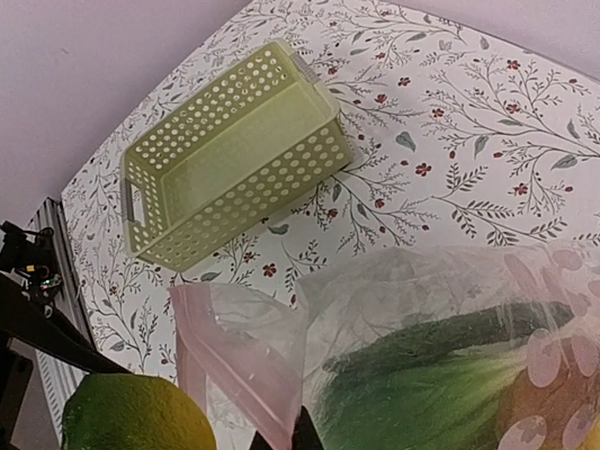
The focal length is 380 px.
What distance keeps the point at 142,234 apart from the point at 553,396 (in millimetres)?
462

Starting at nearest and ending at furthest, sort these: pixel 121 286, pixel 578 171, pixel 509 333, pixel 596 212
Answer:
pixel 509 333 < pixel 596 212 < pixel 578 171 < pixel 121 286

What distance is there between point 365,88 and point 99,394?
0.476 meters

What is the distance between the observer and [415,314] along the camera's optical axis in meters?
0.326

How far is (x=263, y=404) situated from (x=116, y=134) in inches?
31.78

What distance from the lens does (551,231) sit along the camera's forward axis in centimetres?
30.7

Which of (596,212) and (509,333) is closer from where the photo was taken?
(509,333)

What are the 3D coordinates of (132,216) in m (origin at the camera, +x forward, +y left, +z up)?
(0.460, 0.214, 0.011)

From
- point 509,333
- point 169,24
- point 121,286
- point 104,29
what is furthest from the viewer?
point 169,24

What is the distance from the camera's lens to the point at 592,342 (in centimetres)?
22.4

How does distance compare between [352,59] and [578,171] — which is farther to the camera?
[352,59]

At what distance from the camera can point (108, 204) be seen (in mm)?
635

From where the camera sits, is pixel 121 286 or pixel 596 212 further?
pixel 121 286

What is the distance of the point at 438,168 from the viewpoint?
1.279 ft

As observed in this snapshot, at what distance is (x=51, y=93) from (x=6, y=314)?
2.499 feet

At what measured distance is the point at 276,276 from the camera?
41.6 cm

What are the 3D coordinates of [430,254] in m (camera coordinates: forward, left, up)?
(0.351, -0.124, -0.028)

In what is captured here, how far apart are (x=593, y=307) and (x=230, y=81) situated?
51.1cm

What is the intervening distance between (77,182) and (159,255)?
466 mm

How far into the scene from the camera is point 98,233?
61.1 cm

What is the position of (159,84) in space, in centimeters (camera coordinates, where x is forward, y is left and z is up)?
(81.3, 32.5, 32.8)

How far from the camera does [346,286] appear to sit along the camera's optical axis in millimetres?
374

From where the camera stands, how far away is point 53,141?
730 mm
